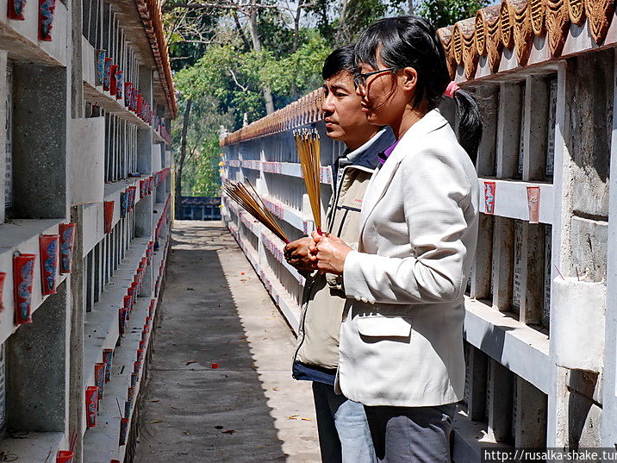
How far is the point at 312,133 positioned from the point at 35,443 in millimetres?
1390

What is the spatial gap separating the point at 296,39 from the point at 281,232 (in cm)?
2530

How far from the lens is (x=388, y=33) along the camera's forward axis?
2712mm

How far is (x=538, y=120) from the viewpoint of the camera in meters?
3.99

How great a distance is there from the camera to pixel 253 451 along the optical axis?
247 inches

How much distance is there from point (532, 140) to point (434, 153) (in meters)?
1.68

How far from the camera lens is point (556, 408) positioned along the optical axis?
11.3ft

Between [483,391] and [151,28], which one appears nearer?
[483,391]

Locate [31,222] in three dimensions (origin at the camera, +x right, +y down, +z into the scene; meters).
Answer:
(-0.82, -0.03, 2.76)

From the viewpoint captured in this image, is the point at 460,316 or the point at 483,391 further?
the point at 483,391

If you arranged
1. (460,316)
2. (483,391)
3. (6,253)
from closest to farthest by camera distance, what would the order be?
(6,253)
(460,316)
(483,391)

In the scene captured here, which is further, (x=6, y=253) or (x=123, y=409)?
(x=123, y=409)

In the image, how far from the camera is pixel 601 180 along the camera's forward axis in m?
3.34

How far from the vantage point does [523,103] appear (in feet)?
13.9

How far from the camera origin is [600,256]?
130 inches

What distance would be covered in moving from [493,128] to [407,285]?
2284 millimetres

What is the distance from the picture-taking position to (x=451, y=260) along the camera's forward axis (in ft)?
7.78

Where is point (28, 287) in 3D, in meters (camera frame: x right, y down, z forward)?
(-0.65, 0.13, 2.16)

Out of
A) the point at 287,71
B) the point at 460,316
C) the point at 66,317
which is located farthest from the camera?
the point at 287,71

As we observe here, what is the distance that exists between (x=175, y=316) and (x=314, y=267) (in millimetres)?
9378

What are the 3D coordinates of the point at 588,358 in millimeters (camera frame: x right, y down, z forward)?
(968, 439, 3199)

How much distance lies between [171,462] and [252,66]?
20321mm

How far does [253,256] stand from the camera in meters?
16.6
